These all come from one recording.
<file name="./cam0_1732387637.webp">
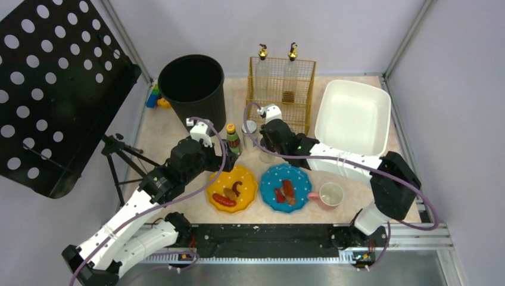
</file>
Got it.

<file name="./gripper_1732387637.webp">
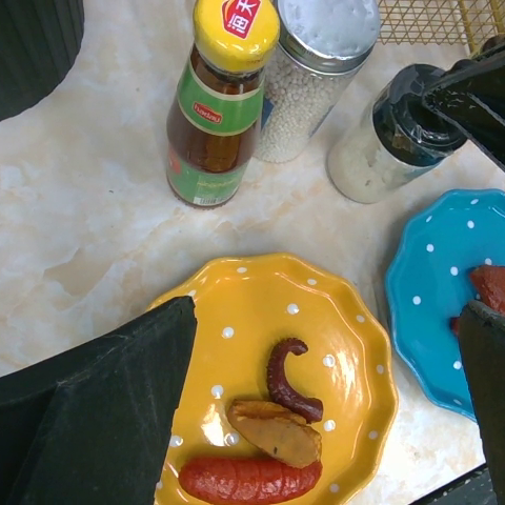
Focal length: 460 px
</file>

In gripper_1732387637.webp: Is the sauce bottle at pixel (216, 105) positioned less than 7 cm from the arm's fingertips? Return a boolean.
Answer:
false
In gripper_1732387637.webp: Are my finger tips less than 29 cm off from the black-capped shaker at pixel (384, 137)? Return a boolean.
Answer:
true
